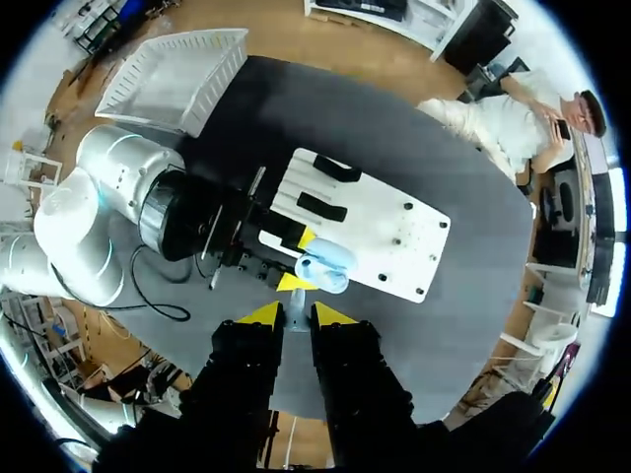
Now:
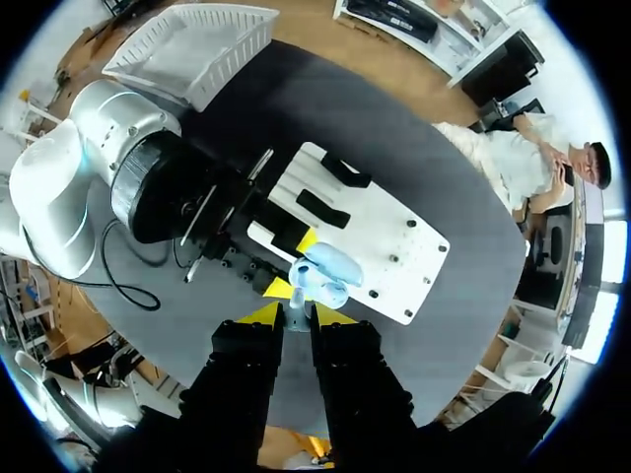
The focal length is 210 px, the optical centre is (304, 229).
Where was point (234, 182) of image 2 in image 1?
[236, 200]
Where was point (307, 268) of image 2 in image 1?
[309, 261]
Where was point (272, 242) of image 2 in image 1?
[281, 244]
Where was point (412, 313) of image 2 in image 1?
[424, 291]
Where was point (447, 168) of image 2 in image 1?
[436, 147]
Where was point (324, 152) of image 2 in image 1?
[315, 154]
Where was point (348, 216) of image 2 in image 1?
[345, 209]
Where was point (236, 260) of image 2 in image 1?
[250, 264]
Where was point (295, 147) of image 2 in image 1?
[288, 154]
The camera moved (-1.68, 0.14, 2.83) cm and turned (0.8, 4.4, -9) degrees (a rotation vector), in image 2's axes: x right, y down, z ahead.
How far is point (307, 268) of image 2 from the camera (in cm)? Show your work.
Match in image 1: (309, 261)
Lens distortion: small
With the camera's turn undone = (309, 261) rotated by (-0.8, -4.4, 9) degrees = (288, 263)
Shift in x = 288 - 307 = -19 px
Pixels from centre = 288 - 304 = -16 px
Depth = (focal length · move right - pixels from centre · move ahead) / shift = (210 · (-1.68) - (-16) · 2.83) / (-19) = (-352.8 - (-45.28)) / (-19) = -307.52 / (-19) = 16.2 cm
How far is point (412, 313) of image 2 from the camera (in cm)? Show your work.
Match in image 1: (424, 291)
Lens distortion: too large to triangulate
Depth by eye ≈ 28.8 cm
